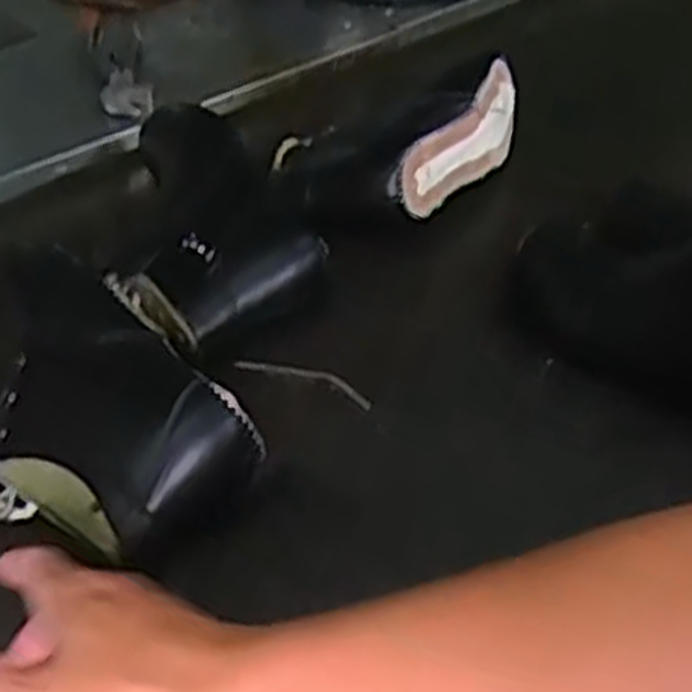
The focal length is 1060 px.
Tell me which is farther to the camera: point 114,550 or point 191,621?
point 114,550

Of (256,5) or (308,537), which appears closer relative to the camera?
(308,537)

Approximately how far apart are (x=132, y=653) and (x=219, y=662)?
0.116 ft

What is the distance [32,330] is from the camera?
0.640 m

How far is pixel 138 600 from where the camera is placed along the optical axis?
41.7cm

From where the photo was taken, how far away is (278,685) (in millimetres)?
379

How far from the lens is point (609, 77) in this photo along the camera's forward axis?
4.294 feet

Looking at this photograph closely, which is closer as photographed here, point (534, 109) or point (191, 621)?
point (191, 621)

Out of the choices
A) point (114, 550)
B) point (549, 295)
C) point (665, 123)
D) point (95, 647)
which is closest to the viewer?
point (95, 647)

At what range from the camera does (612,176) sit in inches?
56.77

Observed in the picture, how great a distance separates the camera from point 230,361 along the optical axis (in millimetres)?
697

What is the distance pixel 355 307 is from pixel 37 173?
0.314m

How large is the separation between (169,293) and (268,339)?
7.1 cm

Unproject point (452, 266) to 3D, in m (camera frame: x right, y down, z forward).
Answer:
(0.076, -0.057, 0.753)

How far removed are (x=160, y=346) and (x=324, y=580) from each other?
165 millimetres

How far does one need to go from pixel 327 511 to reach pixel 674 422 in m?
0.225

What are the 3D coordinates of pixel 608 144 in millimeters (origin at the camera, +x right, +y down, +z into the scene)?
(349, -269, 1398)

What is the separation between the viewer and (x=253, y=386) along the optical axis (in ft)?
2.265

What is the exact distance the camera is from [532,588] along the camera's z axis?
0.363m

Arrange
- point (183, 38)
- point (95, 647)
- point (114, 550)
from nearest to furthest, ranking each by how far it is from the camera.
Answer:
1. point (95, 647)
2. point (114, 550)
3. point (183, 38)

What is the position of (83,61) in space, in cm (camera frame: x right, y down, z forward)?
(-24.9, -27.1, 100.3)

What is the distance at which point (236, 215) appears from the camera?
0.737m

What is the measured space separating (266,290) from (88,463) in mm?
175
